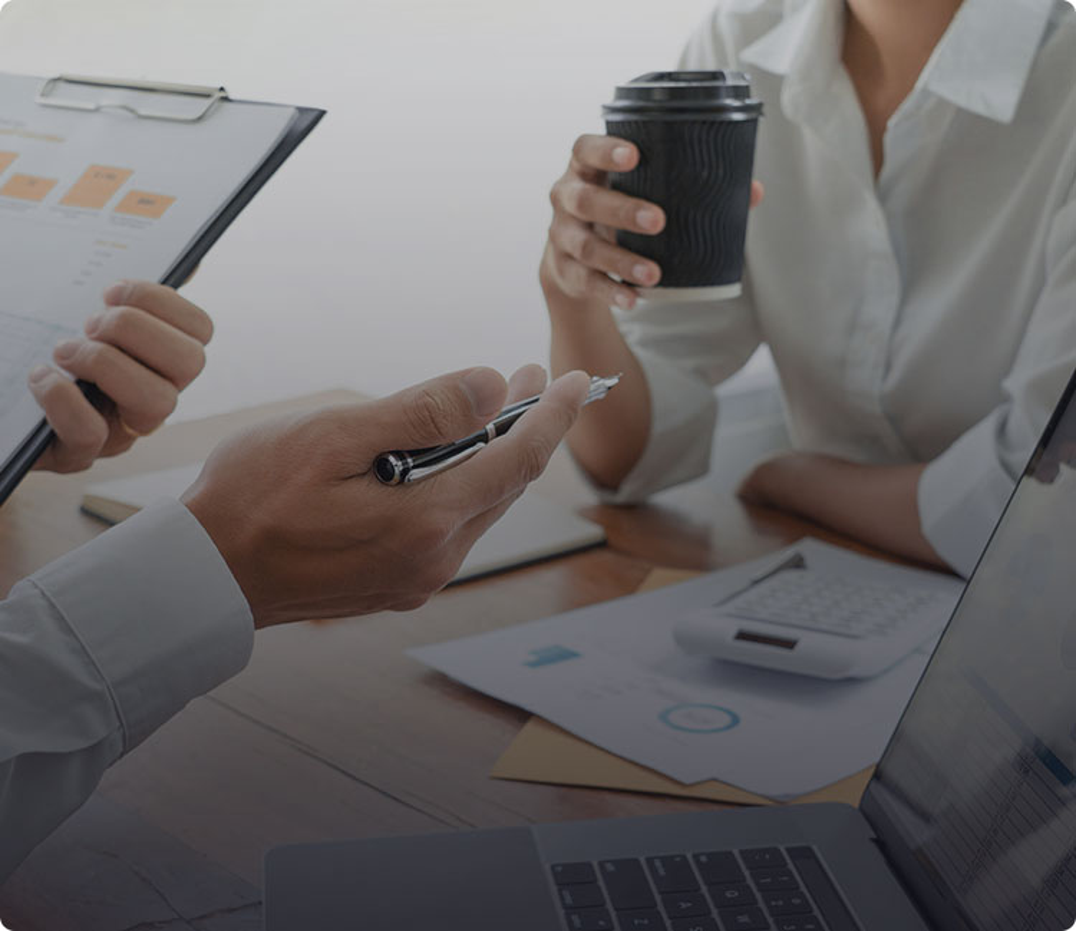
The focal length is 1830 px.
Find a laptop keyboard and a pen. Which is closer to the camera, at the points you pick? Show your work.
Laptop keyboard: at (693, 892), depth ≈ 79.5 cm
Pen: at (465, 446), depth ≈ 88.1 cm
Comparison: 79.5 < 88.1
Answer: laptop keyboard
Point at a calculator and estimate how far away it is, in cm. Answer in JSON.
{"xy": [817, 621], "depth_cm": 105.7}
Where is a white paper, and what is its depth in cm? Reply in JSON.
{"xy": [695, 695], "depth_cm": 100.7}
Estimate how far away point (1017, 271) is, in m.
1.387
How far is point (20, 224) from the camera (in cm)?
116.5
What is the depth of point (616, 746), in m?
0.950
